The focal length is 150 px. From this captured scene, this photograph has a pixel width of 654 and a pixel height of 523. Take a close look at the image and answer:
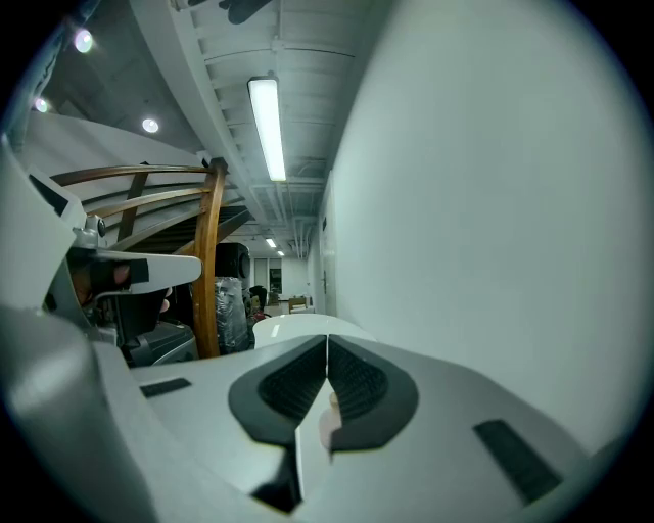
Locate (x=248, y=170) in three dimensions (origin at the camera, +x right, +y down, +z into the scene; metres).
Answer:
(-1.027, -1.176, 1.705)

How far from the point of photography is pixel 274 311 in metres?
4.962

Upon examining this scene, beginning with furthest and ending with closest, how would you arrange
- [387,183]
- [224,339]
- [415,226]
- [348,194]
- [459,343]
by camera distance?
[224,339] > [348,194] > [387,183] > [415,226] > [459,343]

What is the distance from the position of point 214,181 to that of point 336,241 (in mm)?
1281

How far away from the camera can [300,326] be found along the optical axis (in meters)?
0.879

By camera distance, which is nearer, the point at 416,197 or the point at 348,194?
the point at 416,197

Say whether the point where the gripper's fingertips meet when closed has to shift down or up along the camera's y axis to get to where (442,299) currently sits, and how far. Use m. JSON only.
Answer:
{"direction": "down", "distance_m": 0.037}

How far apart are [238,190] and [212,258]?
3.785ft

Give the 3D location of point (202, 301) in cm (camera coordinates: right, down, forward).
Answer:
(-102.6, 33.8, 104.0)

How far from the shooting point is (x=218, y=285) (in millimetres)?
1433

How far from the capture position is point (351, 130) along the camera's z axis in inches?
31.60

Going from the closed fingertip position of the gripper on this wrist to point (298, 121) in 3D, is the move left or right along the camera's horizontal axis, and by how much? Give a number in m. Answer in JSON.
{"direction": "left", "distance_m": 0.261}

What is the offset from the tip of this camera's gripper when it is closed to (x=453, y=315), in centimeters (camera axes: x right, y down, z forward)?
(27.6, 6.4, 16.2)

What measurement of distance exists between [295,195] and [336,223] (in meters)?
1.267

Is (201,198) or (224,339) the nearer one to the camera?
(201,198)

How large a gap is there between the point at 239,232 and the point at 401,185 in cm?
374.8

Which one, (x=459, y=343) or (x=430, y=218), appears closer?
(x=459, y=343)

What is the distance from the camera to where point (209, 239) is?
3.705ft

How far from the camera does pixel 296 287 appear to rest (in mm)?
4771

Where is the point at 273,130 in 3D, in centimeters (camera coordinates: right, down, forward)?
(-41.8, -99.8, 93.5)

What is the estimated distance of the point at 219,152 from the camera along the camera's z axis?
1128mm

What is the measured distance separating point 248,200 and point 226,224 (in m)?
0.634

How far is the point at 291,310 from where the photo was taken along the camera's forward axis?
401.8cm

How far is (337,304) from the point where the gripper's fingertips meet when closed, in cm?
125.2

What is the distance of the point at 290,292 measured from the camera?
4.717m

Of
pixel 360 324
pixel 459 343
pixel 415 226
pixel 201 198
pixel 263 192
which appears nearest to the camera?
pixel 459 343

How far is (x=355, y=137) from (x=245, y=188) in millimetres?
1650
